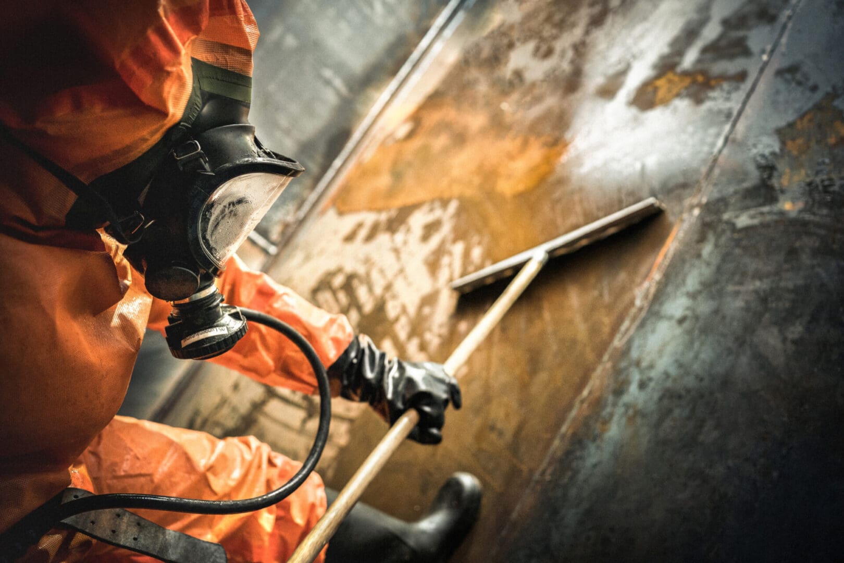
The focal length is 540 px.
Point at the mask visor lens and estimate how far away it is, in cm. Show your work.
Location: (237, 211)
Opposite edges: (202, 249), (271, 174)
Span in the image = sqrt((271 - 202)^2 + (249 - 174)^2) = 102 px
Physical span ≈ 11.7 cm
Distance from the camera = focal length * physical span / span in the image = 540 * 11.7 / 102 = 61.9 cm
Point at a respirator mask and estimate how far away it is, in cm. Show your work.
Location: (202, 224)
Opposite edges: (172, 351), (231, 100)
Span in the image = sqrt((231 - 172)^2 + (351 - 100)^2) = 258 px
Physical span ≈ 28.8 cm
Distance from the camera = focal length * physical span / span in the image = 540 * 28.8 / 258 = 60.3 cm
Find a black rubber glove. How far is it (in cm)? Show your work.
Location: (396, 388)
Opposite edges: (337, 358), (458, 407)
Span in the image = sqrt((458 - 337)^2 + (407 - 358)^2) = 131 px
Physical span ≈ 21.8 cm
Distance from the camera = focal length * physical span / span in the image = 540 * 21.8 / 131 = 89.9 cm
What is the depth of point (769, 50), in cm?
90.6
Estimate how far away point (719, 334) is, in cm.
78.1
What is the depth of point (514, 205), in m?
1.143
